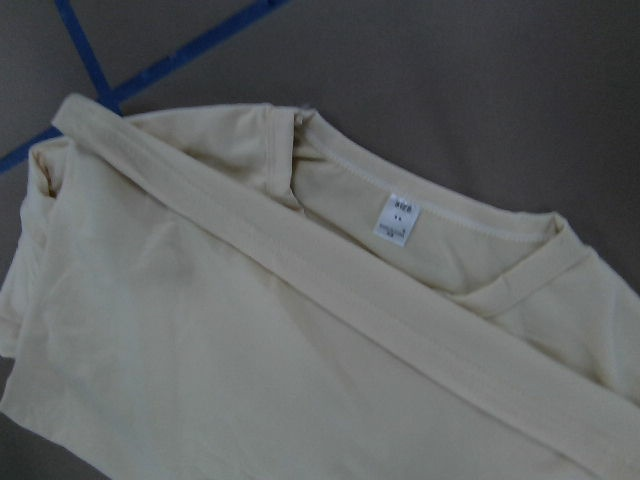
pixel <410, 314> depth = 282 mm
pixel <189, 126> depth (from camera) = 293 mm
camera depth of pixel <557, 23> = 249 mm
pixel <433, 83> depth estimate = 264 mm
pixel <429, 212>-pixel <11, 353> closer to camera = pixel <429, 212>
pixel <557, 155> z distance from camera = 258 mm
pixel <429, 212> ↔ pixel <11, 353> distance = 317 mm
